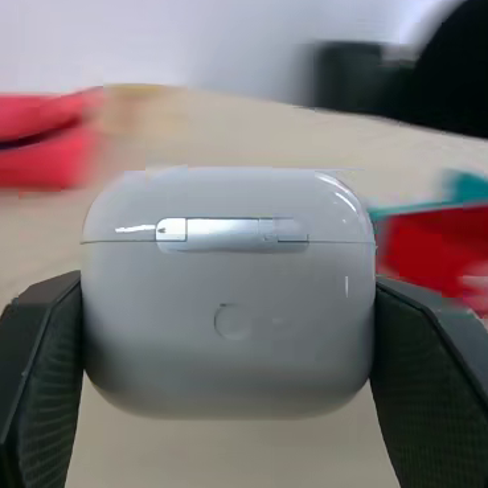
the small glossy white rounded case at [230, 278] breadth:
4.8 centimeters
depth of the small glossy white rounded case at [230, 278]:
8.5 centimeters
